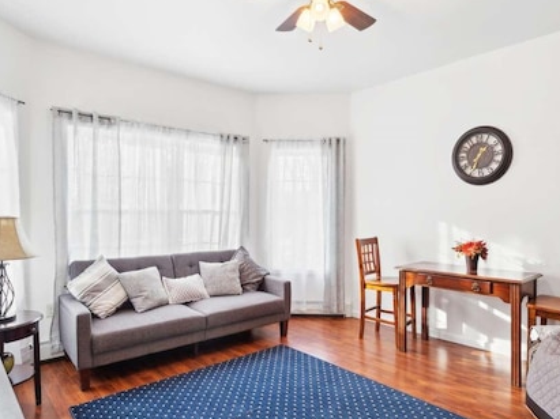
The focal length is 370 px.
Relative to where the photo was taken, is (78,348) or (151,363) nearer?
(78,348)

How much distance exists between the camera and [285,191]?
484 cm

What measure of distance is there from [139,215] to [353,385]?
2.63 m

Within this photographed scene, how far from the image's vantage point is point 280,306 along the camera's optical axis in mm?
3784

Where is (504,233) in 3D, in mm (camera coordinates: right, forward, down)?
(2096, 3382, 228)

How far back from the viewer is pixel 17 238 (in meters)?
2.56

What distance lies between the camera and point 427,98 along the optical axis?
13.2 feet

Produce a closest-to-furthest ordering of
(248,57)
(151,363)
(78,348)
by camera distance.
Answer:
(78,348)
(151,363)
(248,57)

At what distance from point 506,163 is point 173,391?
11.2ft

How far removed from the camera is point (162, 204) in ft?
13.3

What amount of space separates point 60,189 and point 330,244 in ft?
9.50

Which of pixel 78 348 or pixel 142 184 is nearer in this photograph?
pixel 78 348

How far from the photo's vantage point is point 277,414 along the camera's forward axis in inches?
91.1

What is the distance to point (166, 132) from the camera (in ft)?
13.6

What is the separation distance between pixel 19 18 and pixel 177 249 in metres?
2.35

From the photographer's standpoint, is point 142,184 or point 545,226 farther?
point 142,184

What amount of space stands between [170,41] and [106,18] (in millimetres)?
533

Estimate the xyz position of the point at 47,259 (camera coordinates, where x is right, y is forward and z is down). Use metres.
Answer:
(-2.05, 3.39, 0.45)

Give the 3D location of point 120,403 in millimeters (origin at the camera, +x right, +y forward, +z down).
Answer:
(-1072, 2484, 1317)

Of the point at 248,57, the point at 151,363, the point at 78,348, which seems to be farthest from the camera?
the point at 248,57

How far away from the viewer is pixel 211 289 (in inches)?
151

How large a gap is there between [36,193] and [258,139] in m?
2.53

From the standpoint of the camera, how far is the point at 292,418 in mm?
2266
